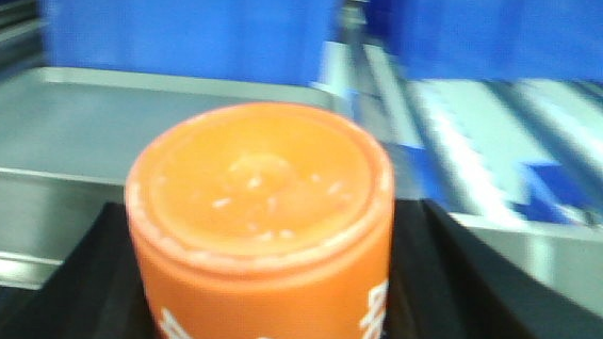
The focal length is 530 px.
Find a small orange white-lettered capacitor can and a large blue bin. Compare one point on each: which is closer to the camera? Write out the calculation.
Small orange white-lettered capacitor can: at (260, 203), depth ≈ 8.4 cm
Large blue bin: at (476, 9), depth ≈ 68.3 cm
Depths: 8.4 < 68.3
Answer: small orange white-lettered capacitor can
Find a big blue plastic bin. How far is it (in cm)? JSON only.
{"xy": [188, 2], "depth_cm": 56.3}
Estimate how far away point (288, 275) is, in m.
0.074
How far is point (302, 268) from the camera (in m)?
0.075
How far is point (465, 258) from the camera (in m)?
0.091
